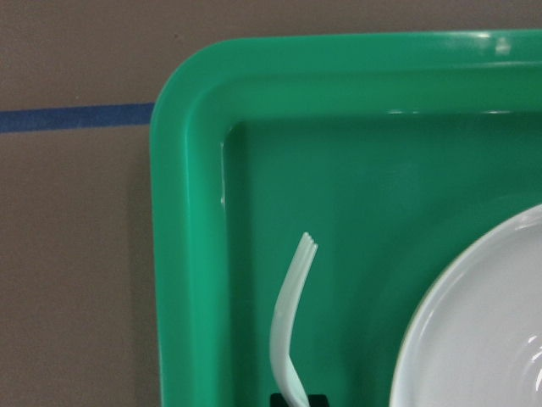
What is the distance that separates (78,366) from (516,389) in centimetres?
19.6

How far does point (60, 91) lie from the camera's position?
7.02 inches

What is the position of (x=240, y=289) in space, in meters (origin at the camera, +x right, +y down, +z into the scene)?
(-0.014, 0.038, 0.175)

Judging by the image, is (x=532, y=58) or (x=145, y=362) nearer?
(x=532, y=58)

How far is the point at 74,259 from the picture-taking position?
179 mm

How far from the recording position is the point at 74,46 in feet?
0.58

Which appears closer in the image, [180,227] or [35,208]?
[180,227]

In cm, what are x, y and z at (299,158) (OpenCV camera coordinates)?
(1.3, -2.1, 17.5)

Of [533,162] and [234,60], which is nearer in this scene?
[234,60]

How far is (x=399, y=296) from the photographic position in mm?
177

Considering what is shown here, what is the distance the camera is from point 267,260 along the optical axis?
0.18 metres

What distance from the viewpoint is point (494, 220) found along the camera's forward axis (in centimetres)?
17.7

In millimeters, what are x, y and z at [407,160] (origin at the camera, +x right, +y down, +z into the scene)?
(61, -20, 176)

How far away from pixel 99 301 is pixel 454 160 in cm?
17.3

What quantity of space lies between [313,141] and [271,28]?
55 millimetres

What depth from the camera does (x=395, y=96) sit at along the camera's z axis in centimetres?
16.2

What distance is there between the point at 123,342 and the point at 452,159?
0.17 m

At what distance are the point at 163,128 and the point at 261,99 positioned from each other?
0.137ft

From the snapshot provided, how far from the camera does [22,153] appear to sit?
0.18 meters

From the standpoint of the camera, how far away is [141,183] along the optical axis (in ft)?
0.59

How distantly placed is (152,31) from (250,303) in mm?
130
